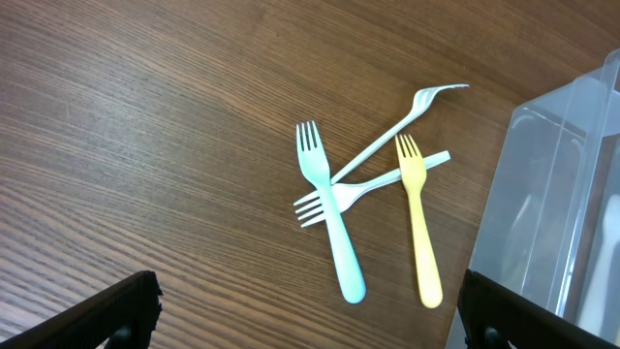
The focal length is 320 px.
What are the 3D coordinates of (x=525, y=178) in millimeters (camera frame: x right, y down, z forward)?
(223, 4, 324)

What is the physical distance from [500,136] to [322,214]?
21.0 centimetres

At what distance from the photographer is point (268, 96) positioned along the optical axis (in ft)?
0.904

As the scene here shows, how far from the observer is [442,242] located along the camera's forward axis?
0.966 ft

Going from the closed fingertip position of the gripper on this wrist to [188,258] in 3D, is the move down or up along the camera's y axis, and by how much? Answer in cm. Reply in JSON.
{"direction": "down", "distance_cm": 3.1}

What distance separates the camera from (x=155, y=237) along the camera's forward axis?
0.793 ft

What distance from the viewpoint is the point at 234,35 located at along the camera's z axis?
276 millimetres

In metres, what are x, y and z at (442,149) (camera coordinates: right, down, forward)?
(0.129, -0.025, 0.308)

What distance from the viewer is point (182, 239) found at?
246 mm

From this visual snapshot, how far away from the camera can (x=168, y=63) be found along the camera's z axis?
0.260m

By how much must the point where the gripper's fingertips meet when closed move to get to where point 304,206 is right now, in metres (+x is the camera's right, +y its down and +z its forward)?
(-0.004, -0.007, 0.173)

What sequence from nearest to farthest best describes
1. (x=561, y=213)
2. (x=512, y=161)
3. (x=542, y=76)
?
(x=561, y=213) < (x=512, y=161) < (x=542, y=76)

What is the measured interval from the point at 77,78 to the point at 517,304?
1.004ft

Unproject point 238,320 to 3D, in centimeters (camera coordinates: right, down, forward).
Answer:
(-5.7, 11.5, 24.7)

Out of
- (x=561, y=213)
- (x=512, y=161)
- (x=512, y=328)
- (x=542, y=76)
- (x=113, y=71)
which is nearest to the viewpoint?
(x=512, y=328)

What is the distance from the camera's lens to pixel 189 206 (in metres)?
0.250

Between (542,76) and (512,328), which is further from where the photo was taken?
(542,76)

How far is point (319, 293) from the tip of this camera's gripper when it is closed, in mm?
181

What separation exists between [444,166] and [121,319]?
29.2 centimetres

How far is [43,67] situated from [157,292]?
246 millimetres

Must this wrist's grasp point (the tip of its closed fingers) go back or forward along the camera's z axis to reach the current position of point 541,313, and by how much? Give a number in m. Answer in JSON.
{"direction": "back", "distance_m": 0.029}

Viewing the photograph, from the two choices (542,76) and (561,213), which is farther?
(542,76)

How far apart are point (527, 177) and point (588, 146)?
0.331ft

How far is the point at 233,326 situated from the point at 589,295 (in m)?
0.352

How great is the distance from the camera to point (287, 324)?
0.837 feet

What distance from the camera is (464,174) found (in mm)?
309

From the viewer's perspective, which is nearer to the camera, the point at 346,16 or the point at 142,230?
the point at 142,230
